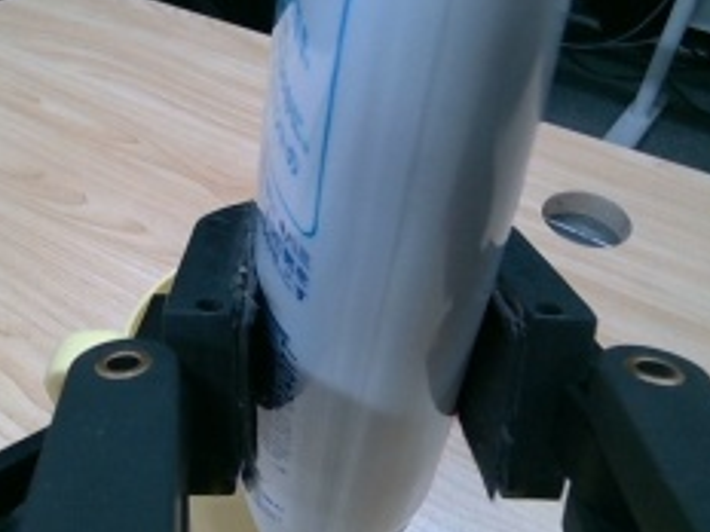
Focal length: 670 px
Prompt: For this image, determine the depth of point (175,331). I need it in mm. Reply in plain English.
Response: From where the picture was taken, point (175,331) is about 75 mm away.

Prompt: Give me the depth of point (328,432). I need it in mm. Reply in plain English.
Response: Point (328,432) lies at roughly 83 mm from the camera.

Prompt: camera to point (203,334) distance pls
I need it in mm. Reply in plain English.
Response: Point (203,334) lies at roughly 75 mm from the camera.

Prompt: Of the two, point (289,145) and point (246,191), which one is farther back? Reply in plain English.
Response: Of the two, point (289,145) and point (246,191), the farther is point (246,191).

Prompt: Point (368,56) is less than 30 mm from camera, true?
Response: no

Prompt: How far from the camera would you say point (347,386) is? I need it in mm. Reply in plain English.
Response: The depth of point (347,386) is 79 mm.

